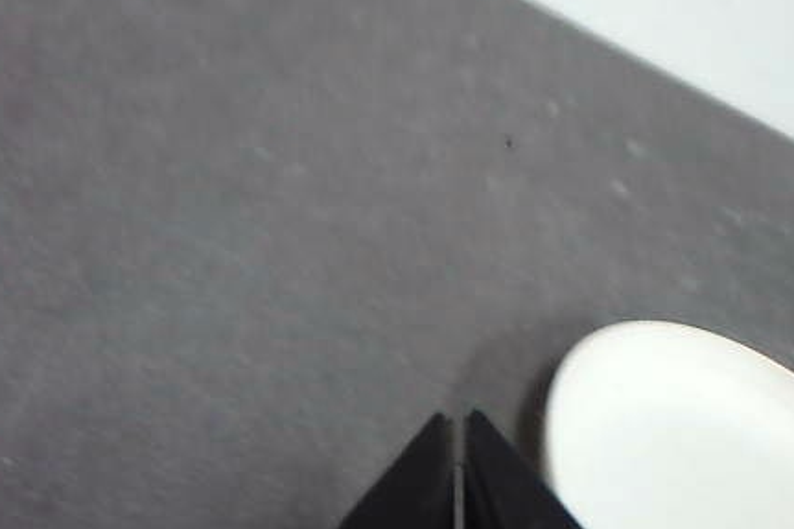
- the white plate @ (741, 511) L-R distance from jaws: right 11 cm
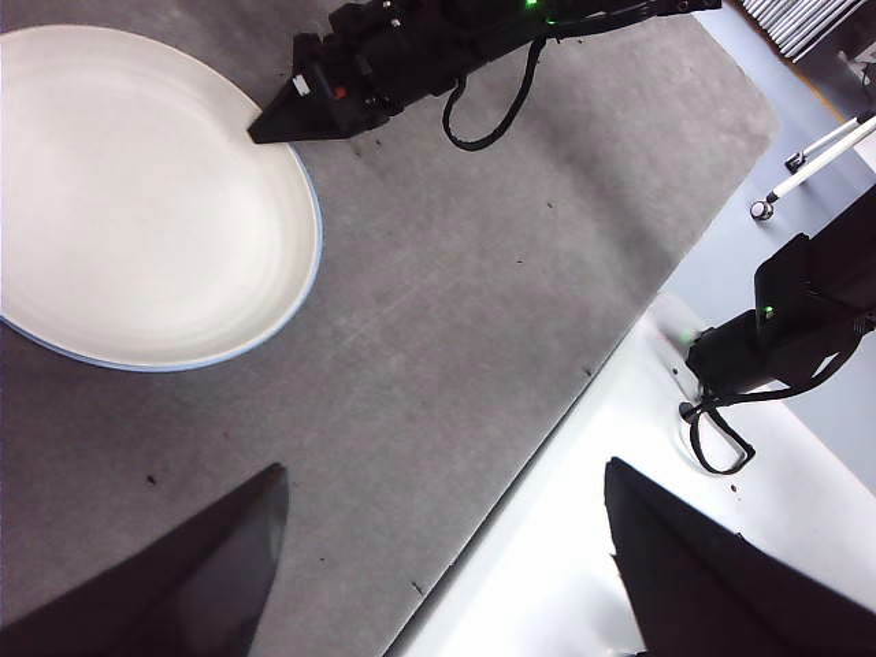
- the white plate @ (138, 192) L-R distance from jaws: left 18 cm
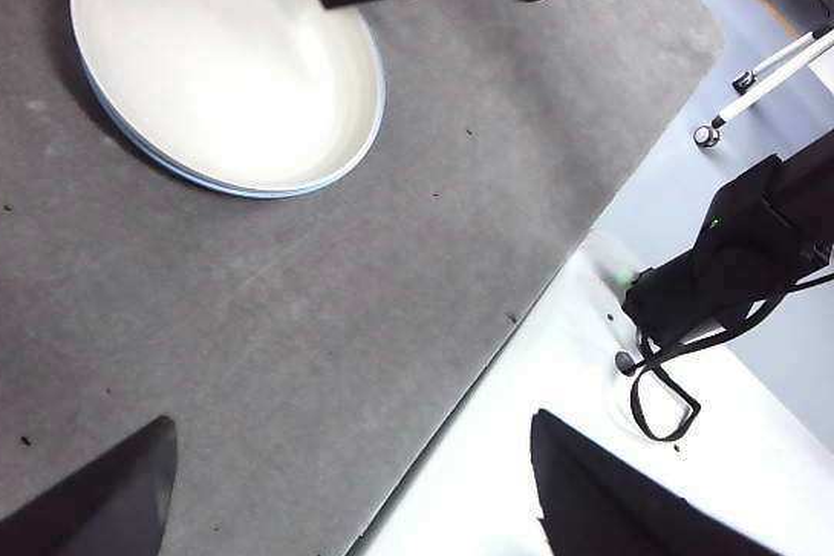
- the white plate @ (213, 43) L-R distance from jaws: left 10 cm
